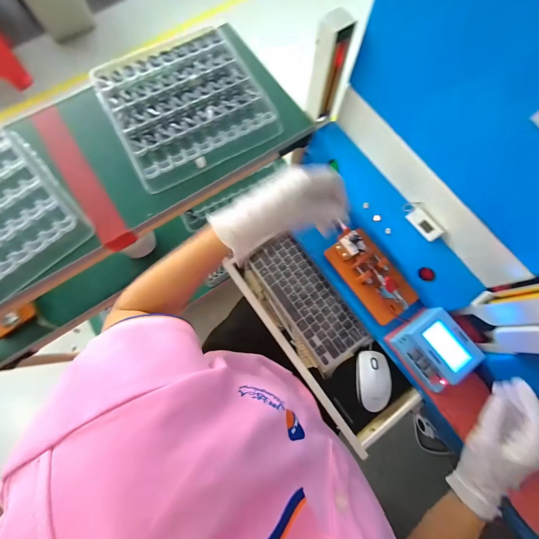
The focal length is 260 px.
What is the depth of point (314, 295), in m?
0.534
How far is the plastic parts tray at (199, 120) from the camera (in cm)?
45.7
